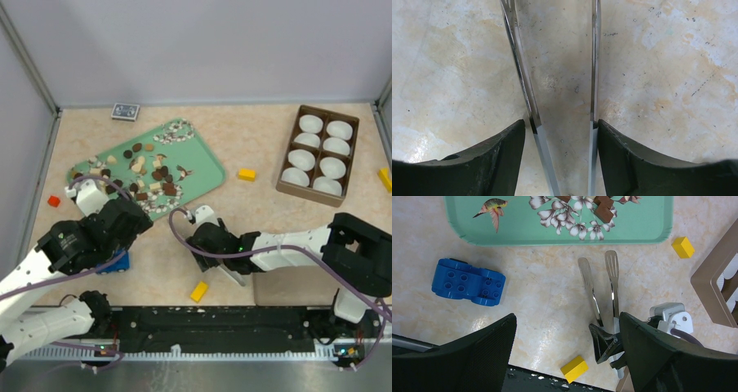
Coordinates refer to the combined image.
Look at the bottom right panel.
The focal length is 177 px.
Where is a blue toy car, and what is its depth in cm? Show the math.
Location: (469, 282)
Edge pixels: (464, 298), (472, 267)
Size in pixels = √((472 - 464)² + (298 - 267)²) = 32 px
Physical size ≈ 5.0 cm
Distance = focal length · physical size / size in pixels = 177 · 5.0 / 32 = 27.7 cm
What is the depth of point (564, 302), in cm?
35.2
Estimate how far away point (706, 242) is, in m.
0.485
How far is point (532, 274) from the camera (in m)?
0.321
